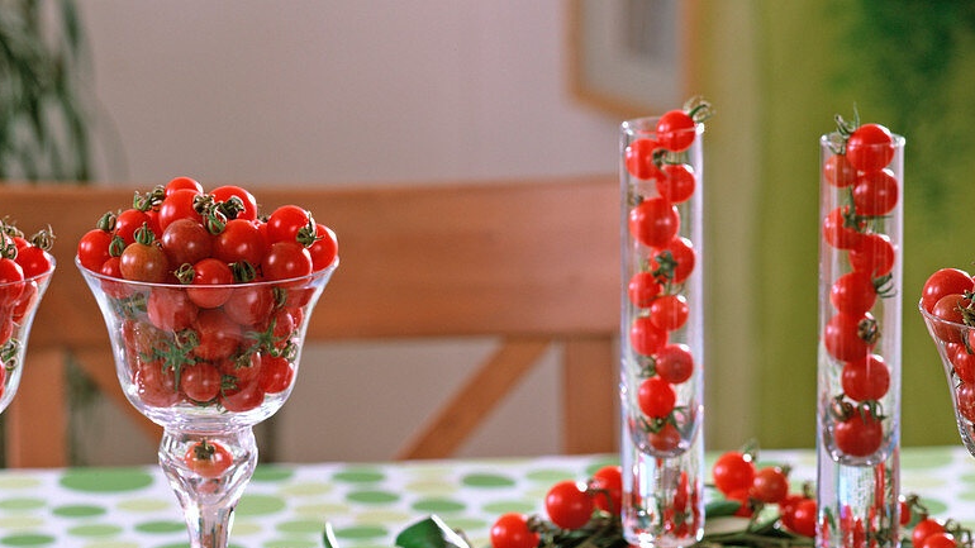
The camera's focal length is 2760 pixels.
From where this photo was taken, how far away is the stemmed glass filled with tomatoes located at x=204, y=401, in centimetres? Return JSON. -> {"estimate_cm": 123.8}
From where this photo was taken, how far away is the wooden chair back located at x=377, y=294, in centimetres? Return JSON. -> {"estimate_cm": 218.1}
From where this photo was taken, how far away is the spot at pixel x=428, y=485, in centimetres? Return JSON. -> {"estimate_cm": 192.0}
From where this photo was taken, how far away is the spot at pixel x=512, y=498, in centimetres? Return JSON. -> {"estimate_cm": 187.7}
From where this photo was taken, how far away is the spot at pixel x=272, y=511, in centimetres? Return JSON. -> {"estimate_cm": 185.3}
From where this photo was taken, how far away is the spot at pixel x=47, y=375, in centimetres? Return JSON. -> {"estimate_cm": 212.8}
